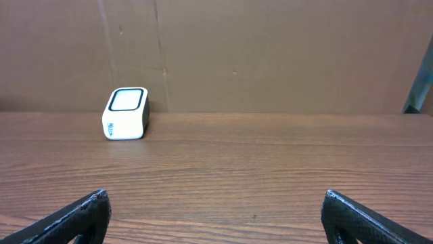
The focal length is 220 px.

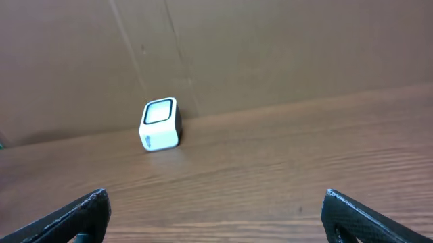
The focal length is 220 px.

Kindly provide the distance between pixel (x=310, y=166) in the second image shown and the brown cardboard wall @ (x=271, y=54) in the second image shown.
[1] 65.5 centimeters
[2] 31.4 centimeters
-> [2] 31.4 centimeters
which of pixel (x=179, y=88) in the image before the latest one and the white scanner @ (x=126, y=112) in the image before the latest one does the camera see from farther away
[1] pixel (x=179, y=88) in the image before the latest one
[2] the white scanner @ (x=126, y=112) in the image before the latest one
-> [1] pixel (x=179, y=88) in the image before the latest one
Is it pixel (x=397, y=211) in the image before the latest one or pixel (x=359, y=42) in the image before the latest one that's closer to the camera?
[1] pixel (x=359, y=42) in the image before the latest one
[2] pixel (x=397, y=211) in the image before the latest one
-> [2] pixel (x=397, y=211) in the image before the latest one
